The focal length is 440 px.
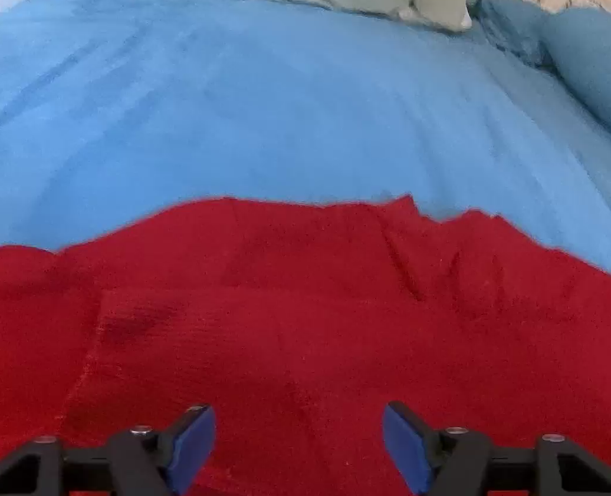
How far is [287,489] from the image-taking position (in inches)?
5.47

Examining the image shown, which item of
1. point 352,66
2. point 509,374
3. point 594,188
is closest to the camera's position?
point 509,374

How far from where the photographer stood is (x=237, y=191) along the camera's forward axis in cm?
27.3

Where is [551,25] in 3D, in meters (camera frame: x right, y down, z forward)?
(0.580, -0.561, 0.842)

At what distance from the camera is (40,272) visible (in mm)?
191

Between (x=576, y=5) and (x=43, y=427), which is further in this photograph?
(x=576, y=5)

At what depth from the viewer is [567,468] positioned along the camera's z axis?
7.7cm

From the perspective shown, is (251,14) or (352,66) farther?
(251,14)

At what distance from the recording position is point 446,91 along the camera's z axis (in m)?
0.527

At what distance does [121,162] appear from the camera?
27.8cm

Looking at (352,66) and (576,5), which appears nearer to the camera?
(352,66)

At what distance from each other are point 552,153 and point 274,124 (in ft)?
1.119

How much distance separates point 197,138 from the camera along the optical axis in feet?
1.034

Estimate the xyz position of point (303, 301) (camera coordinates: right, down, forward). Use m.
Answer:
(-0.001, 0.025, 0.206)

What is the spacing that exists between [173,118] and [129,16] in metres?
0.368

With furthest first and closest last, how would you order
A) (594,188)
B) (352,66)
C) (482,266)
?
(352,66), (594,188), (482,266)

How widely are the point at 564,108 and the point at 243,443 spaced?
2.524 ft

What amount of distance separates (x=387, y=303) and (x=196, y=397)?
105 millimetres

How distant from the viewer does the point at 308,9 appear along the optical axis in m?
0.751

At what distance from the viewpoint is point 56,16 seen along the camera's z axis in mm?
533

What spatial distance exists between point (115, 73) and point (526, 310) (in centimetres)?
41.4

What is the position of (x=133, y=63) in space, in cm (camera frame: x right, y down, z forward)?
(-17.9, -20.3, 41.5)

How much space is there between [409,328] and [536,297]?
4.05 inches
